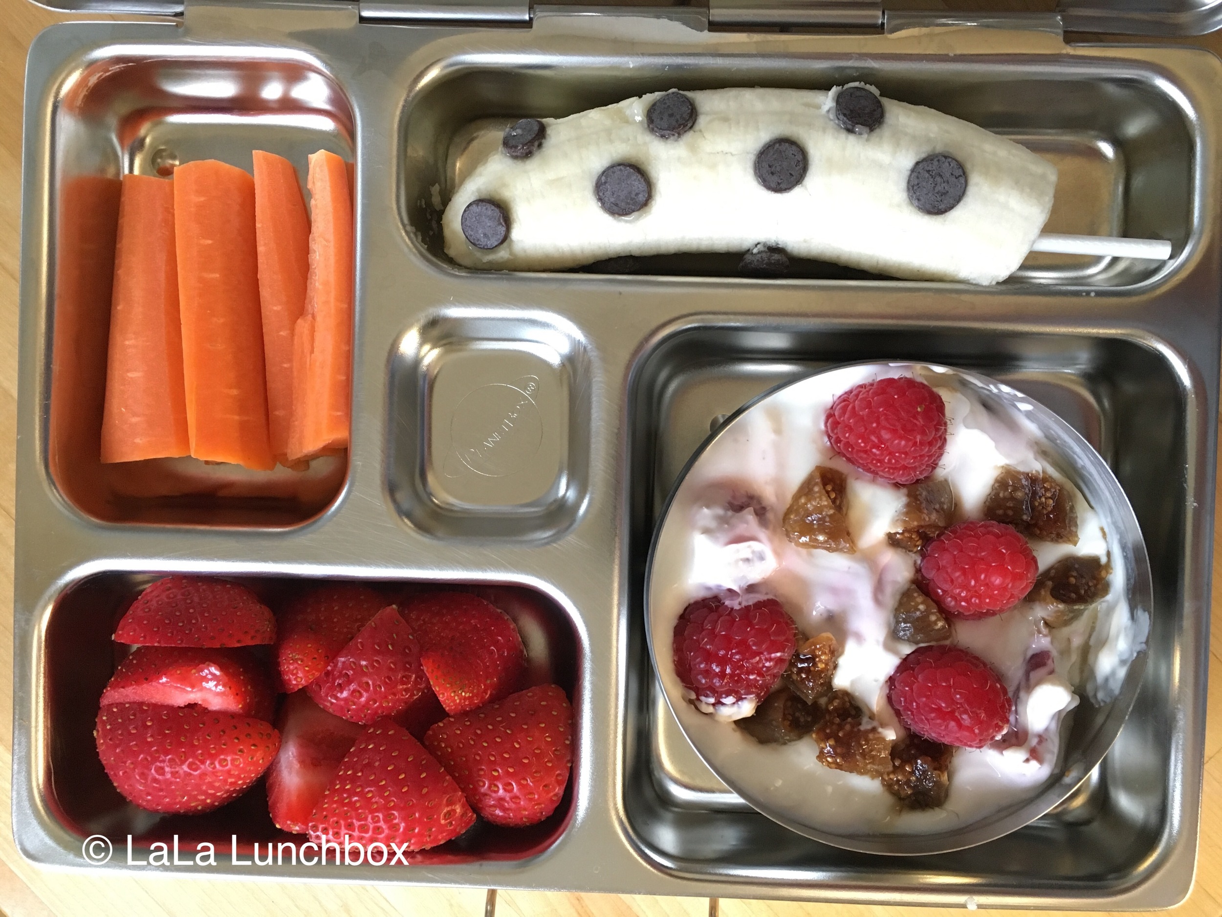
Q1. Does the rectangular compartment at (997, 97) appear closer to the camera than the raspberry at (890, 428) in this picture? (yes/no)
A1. no

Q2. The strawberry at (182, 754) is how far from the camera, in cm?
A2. The strawberry at (182, 754) appears at a camera distance of 21.4 cm.

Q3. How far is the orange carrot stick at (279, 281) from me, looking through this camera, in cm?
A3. The estimated depth of the orange carrot stick at (279, 281) from the camera is 23.8 cm.

